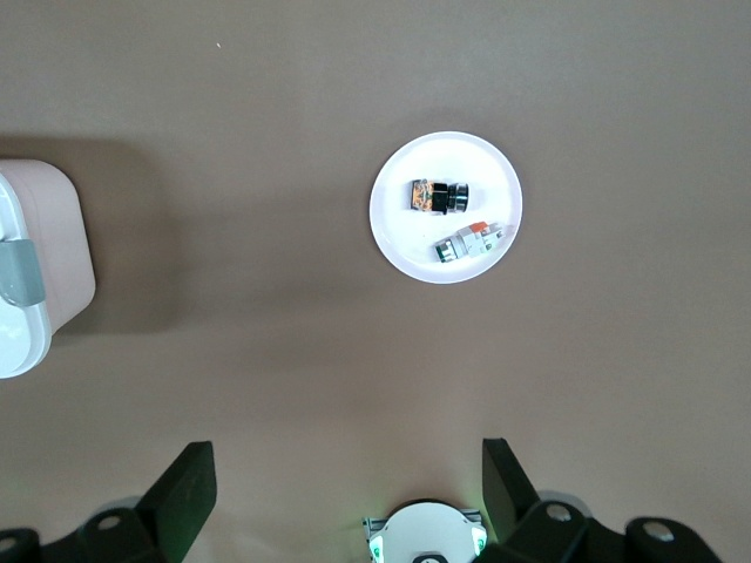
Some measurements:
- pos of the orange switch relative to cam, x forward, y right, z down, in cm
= (52.9, 6.8, -10.0)
